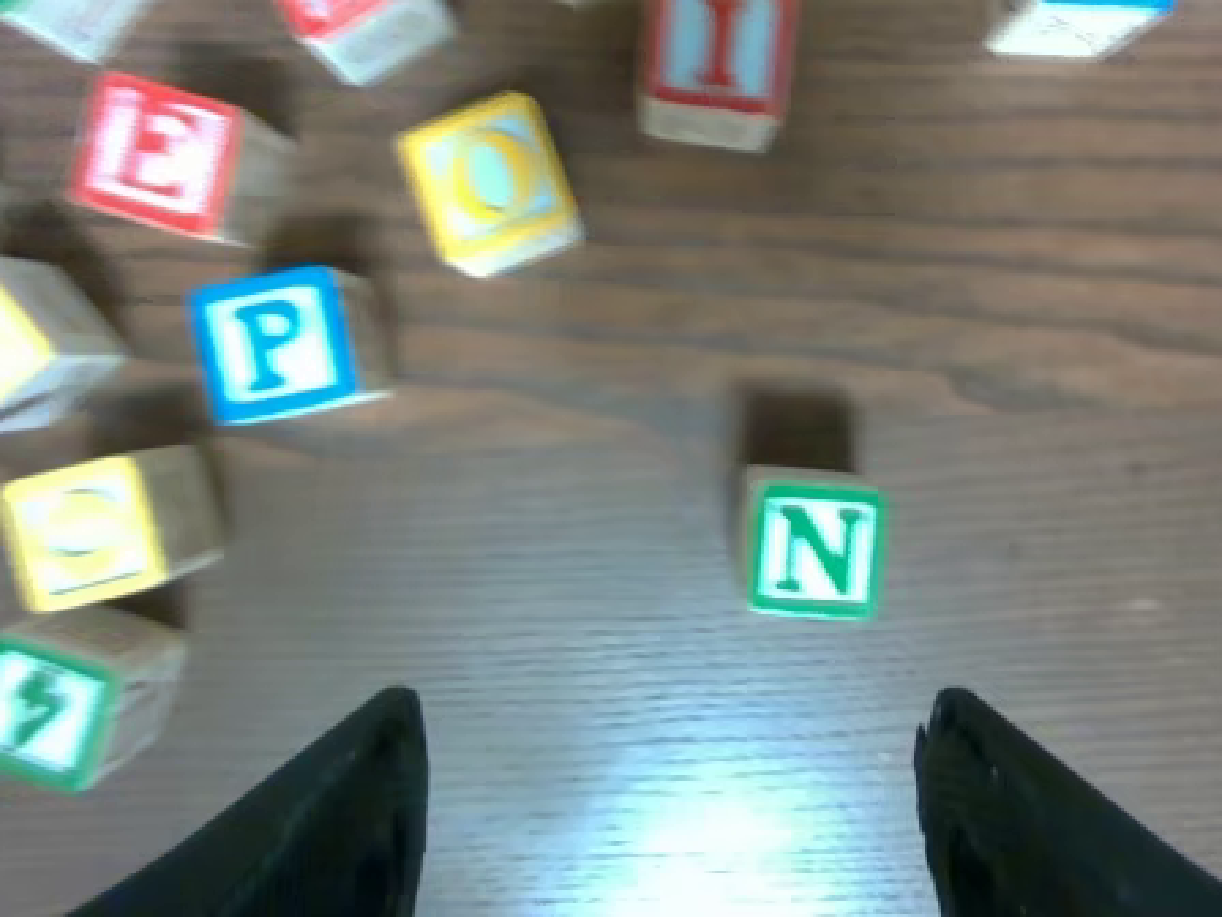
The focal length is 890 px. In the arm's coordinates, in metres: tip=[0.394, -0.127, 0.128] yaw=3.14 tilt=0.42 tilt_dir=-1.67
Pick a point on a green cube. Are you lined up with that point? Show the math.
Green cube: pixel (814, 511)
Spot straight below the gripper: (639, 540)
Error right in the image ≈ 0.038 m
Error up in the image ≈ 0.011 m
Image right, in the arm's axes = (cos(yaw), sin(yaw)) = (cos(3.14), sin(3.14)) = (-1.000, 0.002)
Image up, in the arm's axes = (-sin(yaw), cos(yaw)) = (-0.002, -1.000)
Move = error right × image right + error up × image up = 0.038 × (-1.000, 0.002) + 0.011 × (-0.002, -1.000) = (-0.038, -0.011) m
Goal = tip + move = (0.394, -0.127) + (-0.038, -0.011) = (0.356, -0.138) m
Length of the move = √((-0.038)² + (-0.011)²) = 0.040 m
Lined up (within 0.02 m)? 0.040 ≥ 0.02, so no
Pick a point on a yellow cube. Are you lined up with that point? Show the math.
Yellow cube: pixel (481, 162)
Spot straight below the gripper: (639, 540)
Error right in the image ≈ -0.035 m
Error up in the image ≈ 0.087 m
Image right, in the arm's axes = (cos(yaw), sin(yaw)) = (cos(3.14), sin(3.14)) = (-1.000, 0.002)
Image up, in the arm's axes = (-sin(yaw), cos(yaw)) = (-0.002, -1.000)
Move = error right × image right + error up × image up = -0.035 × (-1.000, 0.002) + 0.087 × (-0.002, -1.000) = (0.035, -0.087) m
Goal = tip + move = (0.394, -0.127) + (0.035, -0.087) = (0.429, -0.214) m
Length of the move = √(0.035² + (-0.087)²) = 0.094 m
Lined up (within 0.02 m)? 0.094 ≥ 0.02, so no
